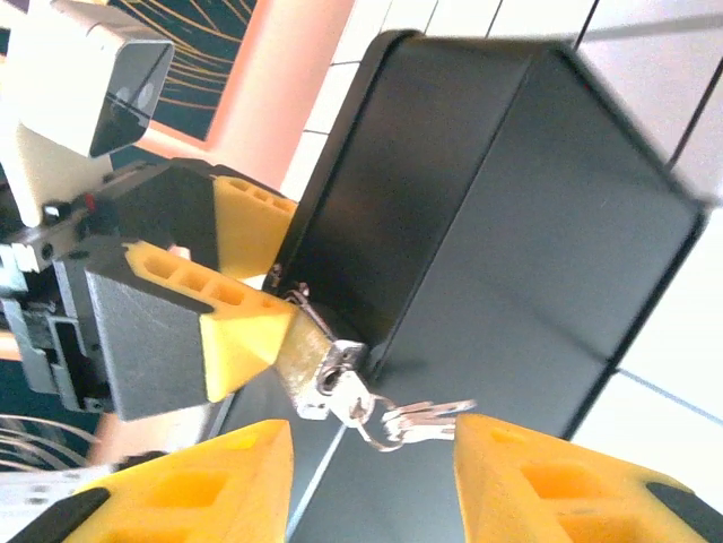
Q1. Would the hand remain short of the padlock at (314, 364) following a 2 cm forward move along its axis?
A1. yes

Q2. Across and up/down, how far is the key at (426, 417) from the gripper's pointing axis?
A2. Move the gripper 0.019 m right and 0.036 m down.

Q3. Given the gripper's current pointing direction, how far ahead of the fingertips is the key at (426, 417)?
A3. Approx. 0.044 m.

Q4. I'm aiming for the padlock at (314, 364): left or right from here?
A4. Going by the photo, left.

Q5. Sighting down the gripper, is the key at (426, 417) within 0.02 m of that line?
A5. no

